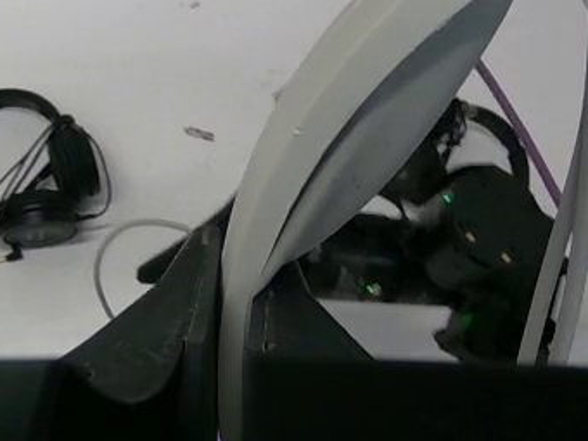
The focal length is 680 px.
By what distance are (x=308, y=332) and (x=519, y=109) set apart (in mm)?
777

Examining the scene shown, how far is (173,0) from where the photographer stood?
75.1 cm

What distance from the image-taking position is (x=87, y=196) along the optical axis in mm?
609

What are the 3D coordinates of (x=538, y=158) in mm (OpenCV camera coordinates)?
(278, -72, 777)

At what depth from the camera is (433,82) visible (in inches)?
4.06

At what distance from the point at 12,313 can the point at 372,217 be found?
34.5cm

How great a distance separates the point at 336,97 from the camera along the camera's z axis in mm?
92

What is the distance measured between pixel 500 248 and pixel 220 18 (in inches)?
19.72

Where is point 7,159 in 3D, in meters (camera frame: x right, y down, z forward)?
(-0.274, -0.058, 0.638)

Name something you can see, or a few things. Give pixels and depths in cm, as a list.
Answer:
- wide headband [410, 45]: 8.9 cm

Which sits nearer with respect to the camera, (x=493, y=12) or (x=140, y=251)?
(x=493, y=12)

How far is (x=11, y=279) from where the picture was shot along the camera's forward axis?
60.1 cm

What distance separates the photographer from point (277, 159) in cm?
9.6

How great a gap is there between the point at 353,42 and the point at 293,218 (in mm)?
28

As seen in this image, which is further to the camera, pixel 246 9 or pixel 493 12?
pixel 246 9

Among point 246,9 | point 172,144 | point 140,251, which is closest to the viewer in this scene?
point 140,251

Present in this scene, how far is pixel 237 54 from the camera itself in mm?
744

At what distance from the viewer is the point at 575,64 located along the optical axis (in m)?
0.85
